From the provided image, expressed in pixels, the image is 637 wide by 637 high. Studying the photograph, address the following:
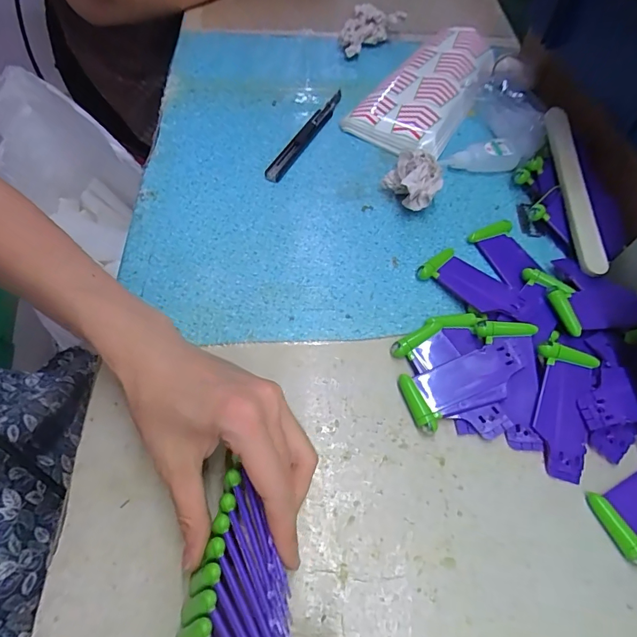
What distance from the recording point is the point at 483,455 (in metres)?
0.291

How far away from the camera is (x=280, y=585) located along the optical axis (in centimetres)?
21.4

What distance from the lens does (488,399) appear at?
0.970 feet

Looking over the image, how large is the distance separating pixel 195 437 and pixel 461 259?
262 millimetres

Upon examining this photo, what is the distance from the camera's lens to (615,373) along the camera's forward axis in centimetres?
30.5

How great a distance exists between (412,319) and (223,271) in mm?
157

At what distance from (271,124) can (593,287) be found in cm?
33.9

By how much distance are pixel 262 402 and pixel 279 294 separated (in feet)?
0.437

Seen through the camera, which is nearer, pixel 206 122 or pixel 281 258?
pixel 281 258

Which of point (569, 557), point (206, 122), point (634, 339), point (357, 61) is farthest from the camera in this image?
point (357, 61)

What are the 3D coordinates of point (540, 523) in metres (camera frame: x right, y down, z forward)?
(0.141, 0.130, 0.271)

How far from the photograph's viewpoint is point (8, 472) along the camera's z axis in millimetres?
303

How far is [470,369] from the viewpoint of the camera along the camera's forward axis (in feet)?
0.995

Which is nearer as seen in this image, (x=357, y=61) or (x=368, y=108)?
(x=368, y=108)

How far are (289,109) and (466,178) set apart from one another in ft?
0.658

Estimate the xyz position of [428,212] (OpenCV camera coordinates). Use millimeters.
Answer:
(102, -98, 397)

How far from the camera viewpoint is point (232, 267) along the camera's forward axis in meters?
0.352

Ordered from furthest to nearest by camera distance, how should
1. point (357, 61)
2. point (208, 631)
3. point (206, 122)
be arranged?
1. point (357, 61)
2. point (206, 122)
3. point (208, 631)

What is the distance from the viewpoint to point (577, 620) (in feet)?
0.802

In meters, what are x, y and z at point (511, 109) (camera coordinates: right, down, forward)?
(0.207, -0.224, 0.460)

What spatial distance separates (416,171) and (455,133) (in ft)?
0.430

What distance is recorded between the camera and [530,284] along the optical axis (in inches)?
13.74

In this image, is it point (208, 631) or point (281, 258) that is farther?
point (281, 258)
